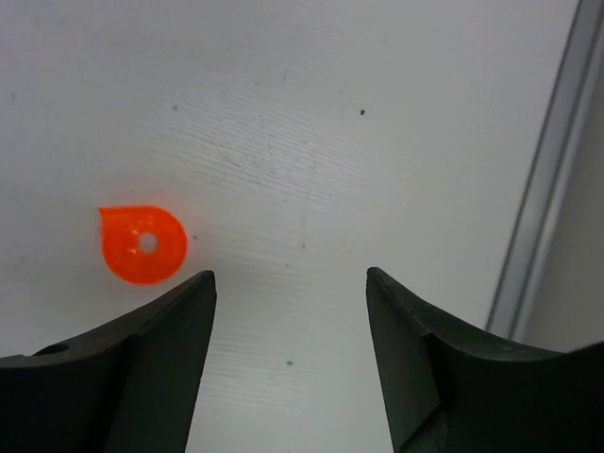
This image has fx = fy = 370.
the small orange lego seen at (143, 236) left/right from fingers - Left: 91 millimeters
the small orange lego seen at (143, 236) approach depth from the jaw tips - 60 millimeters
